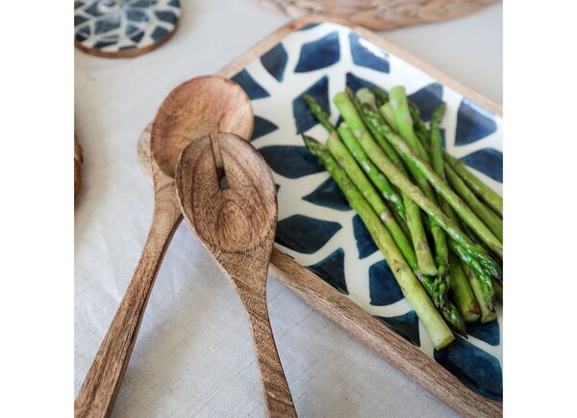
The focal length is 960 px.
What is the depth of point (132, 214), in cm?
69.4
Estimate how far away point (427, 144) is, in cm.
72.1
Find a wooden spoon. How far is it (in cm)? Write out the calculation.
Location: (238, 239)
Opposite edges: (209, 137), (284, 416)
Size in pixels = √((284 - 209)² + (416 - 137)²) = 289 px
Actual size ≈ 18.7 cm
Depth = focal length · actual size / size in pixels = 960 · 18.7 / 289 = 62.1 cm
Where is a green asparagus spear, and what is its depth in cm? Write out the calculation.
Location: (388, 249)
Opposite edges: (305, 136), (447, 344)
Size in pixels = √((447 - 305)² + (344 - 136)²) = 252 px
Actual size ≈ 16.7 cm
Depth = focal length · actual size / size in pixels = 960 · 16.7 / 252 = 63.6 cm
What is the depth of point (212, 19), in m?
0.864
